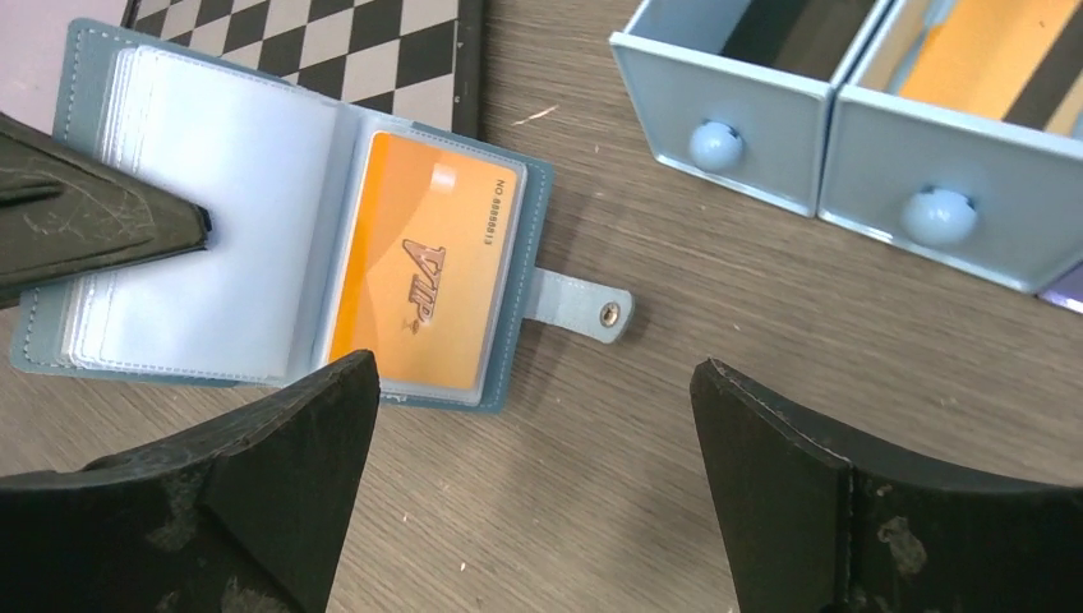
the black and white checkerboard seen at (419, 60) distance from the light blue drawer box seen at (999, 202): 26 centimetres
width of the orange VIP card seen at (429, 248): 6 centimetres
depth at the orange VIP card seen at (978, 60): 21 centimetres
